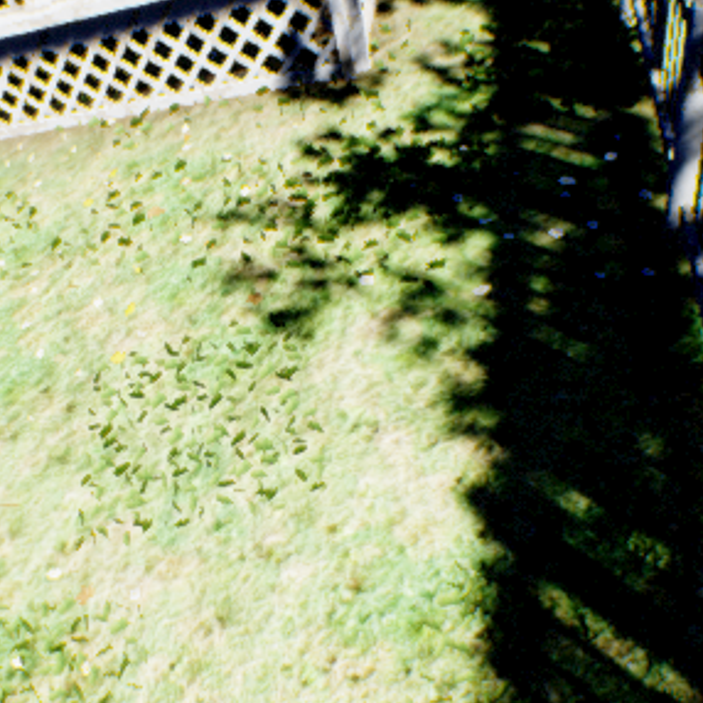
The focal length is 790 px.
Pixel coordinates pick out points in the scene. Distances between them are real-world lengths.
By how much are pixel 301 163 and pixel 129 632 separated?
3.76 m

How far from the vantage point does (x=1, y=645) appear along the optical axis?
354cm

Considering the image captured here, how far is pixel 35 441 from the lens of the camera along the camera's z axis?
176 inches

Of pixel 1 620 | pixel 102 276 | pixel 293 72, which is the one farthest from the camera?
pixel 293 72

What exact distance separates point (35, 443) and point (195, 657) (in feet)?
5.97

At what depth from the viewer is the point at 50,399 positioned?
4705 mm

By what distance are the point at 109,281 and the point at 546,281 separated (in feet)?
9.50

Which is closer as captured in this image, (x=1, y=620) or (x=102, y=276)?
(x=1, y=620)

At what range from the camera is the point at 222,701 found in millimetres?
3214

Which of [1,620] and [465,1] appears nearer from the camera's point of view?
[1,620]

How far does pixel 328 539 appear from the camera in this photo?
146 inches

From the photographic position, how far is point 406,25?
716 cm

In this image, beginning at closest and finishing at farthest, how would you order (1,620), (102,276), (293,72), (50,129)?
1. (1,620)
2. (102,276)
3. (293,72)
4. (50,129)

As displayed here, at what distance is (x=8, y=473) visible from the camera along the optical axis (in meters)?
4.33

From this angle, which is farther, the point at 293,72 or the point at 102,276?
the point at 293,72

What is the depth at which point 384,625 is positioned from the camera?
3.36 meters

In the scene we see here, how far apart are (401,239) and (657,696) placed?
3.00 meters

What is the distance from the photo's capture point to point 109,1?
6.25m

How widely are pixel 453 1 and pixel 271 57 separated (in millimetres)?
1629

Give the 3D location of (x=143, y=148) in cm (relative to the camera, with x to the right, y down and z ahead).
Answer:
(-183, -175, 670)

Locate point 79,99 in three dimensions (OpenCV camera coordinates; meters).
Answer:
(-2.75, -2.52, 7.66)

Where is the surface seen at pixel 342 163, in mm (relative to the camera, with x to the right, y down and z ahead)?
(-115, -1343, 5848)

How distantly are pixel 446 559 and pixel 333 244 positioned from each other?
2413 mm
